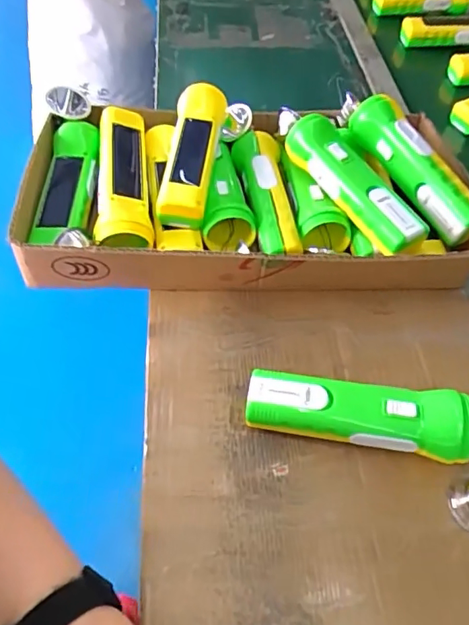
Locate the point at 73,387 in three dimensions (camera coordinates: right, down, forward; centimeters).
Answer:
(-53.0, 24.7, 170.3)

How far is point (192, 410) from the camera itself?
1.324 ft

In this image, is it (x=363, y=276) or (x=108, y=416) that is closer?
(x=363, y=276)

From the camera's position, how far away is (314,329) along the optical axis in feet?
1.49

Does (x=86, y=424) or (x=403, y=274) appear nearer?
(x=403, y=274)

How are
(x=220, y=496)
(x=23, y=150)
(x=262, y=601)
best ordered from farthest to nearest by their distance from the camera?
1. (x=23, y=150)
2. (x=220, y=496)
3. (x=262, y=601)

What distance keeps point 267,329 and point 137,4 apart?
49.74 inches

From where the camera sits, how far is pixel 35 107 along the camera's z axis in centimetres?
149.5

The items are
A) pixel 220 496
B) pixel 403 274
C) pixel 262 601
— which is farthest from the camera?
pixel 403 274

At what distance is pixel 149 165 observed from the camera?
0.51 m

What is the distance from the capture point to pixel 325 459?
1.264ft

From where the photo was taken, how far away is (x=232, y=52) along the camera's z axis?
0.74m

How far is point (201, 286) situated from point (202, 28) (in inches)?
19.41

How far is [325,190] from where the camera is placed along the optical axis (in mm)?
487

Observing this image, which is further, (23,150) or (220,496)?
(23,150)

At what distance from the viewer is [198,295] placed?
1.542ft

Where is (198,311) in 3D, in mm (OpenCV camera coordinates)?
(-33, -1, 459)

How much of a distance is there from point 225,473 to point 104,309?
134.1 cm

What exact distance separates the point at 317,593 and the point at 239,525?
65 millimetres

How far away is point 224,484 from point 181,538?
0.05 metres

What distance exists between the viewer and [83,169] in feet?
1.62

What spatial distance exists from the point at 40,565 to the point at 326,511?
18.9 cm

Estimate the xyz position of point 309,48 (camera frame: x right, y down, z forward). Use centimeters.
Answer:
(11.6, -40.7, 76.1)
